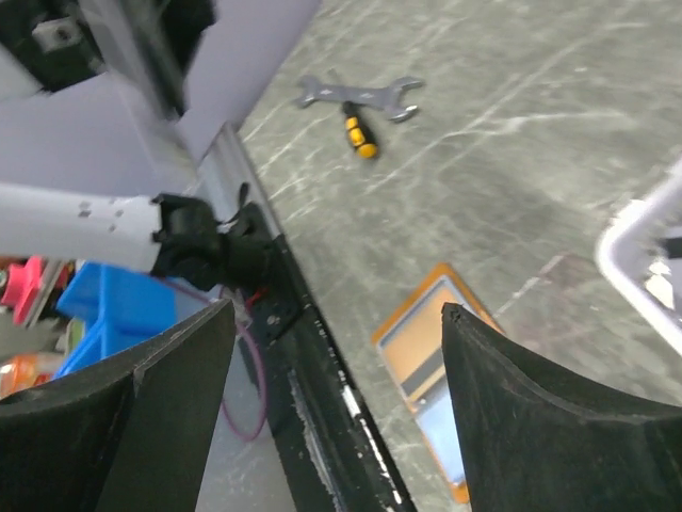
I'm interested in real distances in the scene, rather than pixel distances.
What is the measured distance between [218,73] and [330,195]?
0.312 m

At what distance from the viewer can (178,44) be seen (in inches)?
7.82

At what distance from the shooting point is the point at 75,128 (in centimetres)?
67.0

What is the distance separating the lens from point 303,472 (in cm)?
45.3

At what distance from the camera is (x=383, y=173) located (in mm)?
478

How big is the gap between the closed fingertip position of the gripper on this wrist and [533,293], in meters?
0.237

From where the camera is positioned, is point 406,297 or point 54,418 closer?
point 54,418

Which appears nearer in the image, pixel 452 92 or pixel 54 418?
pixel 54 418

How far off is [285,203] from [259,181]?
81 mm

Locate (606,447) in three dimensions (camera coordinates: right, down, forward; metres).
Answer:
(0.030, 0.022, 0.051)

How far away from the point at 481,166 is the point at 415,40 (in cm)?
18.7

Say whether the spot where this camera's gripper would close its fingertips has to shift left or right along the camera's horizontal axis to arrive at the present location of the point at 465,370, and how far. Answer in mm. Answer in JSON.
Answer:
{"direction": "right", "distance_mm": 33}

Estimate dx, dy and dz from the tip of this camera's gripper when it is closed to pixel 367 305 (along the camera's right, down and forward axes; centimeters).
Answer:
(2.8, 3.0, 30.3)

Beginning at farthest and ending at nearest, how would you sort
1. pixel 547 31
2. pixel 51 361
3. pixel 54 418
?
pixel 51 361 → pixel 547 31 → pixel 54 418

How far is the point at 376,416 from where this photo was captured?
413mm

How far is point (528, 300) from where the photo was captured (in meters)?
0.340

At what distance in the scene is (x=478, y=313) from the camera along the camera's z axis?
362 mm

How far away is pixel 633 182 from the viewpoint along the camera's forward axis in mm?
306

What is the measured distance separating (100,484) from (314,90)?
572 mm

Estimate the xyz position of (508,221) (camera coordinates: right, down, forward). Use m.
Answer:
(0.134, -0.028, 0.365)

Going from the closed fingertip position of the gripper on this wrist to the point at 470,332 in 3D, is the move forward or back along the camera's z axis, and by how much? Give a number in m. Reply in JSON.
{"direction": "back", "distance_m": 0.037}

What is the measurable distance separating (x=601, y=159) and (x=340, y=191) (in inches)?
10.67

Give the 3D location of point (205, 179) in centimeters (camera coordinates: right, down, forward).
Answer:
(-22.3, -12.5, 76.3)

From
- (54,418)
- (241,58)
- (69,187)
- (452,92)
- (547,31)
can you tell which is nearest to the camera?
(54,418)

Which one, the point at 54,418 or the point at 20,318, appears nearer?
the point at 54,418

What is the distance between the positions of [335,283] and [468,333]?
38.0cm

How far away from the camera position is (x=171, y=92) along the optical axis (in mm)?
160
